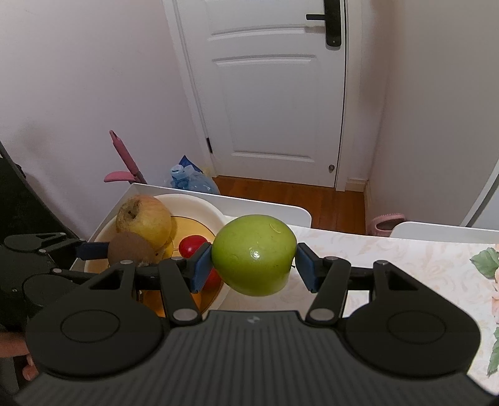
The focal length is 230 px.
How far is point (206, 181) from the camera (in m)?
0.951
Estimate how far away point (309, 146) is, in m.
1.198
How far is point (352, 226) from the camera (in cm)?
115.7
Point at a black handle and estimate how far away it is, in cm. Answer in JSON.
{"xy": [331, 16], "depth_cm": 69.3}
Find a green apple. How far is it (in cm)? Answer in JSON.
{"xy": [253, 251], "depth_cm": 11.6}
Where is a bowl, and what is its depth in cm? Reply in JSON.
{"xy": [193, 216], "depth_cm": 30.5}
